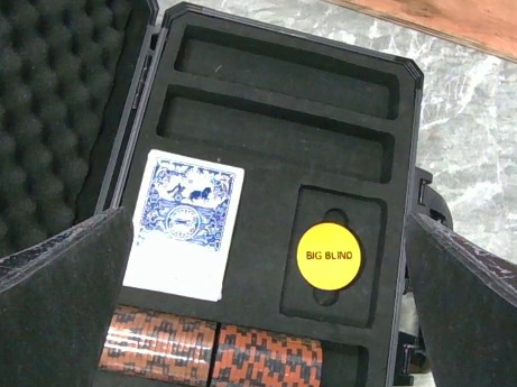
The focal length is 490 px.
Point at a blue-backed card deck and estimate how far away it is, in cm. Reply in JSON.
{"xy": [190, 190], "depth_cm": 32.6}
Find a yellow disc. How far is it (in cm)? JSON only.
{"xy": [328, 246], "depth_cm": 35.3}
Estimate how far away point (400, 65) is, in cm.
38.9
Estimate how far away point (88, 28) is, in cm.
33.6
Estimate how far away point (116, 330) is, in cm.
28.9
